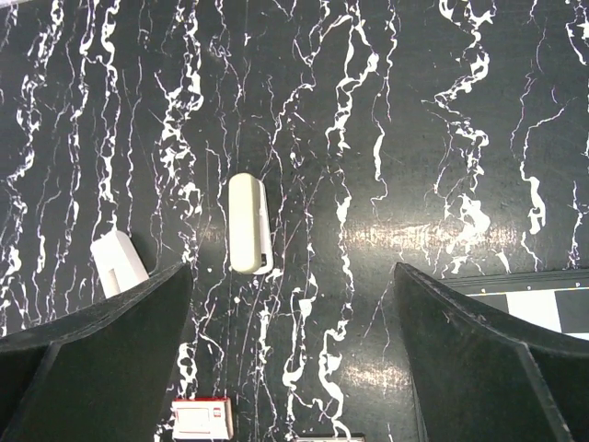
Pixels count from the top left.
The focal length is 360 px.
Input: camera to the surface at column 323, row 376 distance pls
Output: Maybe 36.9 cm.
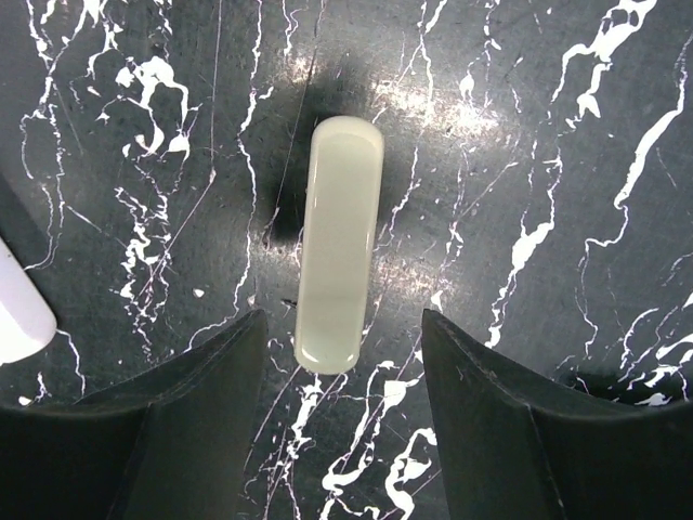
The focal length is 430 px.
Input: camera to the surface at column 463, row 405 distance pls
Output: Maybe 9.6 cm.
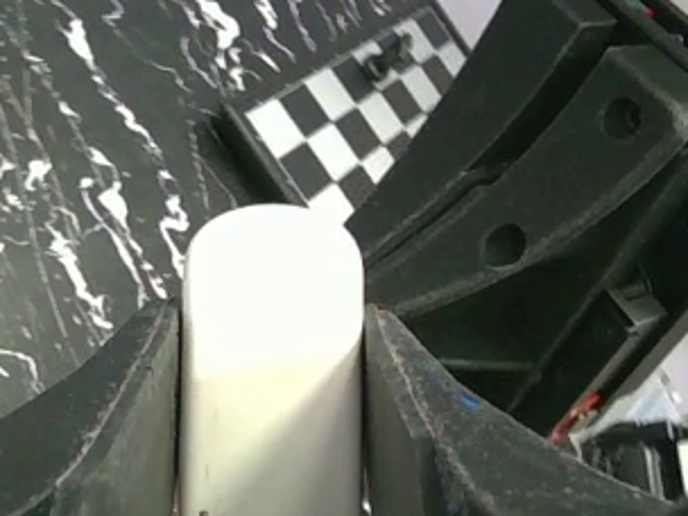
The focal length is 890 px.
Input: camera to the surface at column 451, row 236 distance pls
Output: Maybe 18.2 cm.
